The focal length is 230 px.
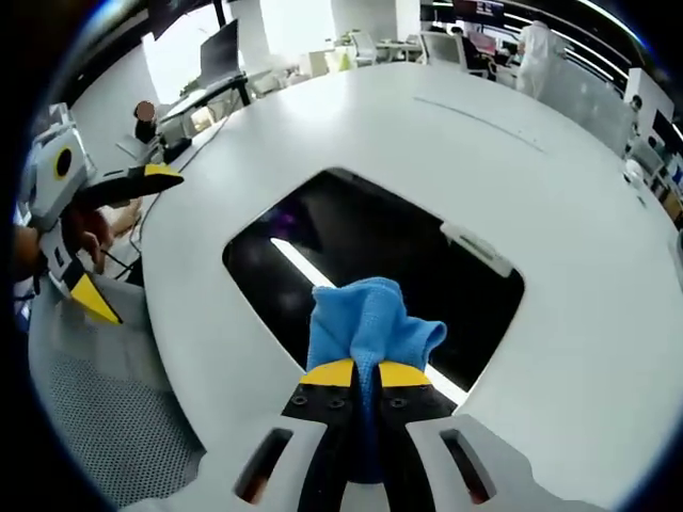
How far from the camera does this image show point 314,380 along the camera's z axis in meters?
0.09

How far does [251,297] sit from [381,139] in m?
0.26

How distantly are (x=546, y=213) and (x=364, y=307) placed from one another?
0.24 metres

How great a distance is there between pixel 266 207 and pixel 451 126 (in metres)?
0.31

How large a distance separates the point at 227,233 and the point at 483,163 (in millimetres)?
314

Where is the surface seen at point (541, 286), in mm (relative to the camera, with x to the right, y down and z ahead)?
(158, 22, 144)

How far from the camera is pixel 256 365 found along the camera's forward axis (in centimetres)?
13.6

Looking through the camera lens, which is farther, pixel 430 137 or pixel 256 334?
pixel 430 137

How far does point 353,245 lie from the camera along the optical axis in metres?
0.18

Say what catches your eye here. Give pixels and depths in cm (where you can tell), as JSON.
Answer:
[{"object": "plain blue cloth", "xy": [366, 325], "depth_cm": 11.3}, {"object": "dark mirror", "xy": [374, 256]}, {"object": "white table", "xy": [555, 192]}]

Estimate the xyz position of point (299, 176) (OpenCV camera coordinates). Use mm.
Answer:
(-66, -98, 244)

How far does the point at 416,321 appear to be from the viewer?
0.12 metres

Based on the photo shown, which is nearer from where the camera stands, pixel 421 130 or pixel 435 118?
pixel 421 130

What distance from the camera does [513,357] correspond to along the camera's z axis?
120 millimetres

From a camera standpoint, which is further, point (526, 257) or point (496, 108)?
point (496, 108)

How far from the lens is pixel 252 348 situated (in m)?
0.14

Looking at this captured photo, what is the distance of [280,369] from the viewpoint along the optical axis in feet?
0.44

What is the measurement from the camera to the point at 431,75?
0.57 m
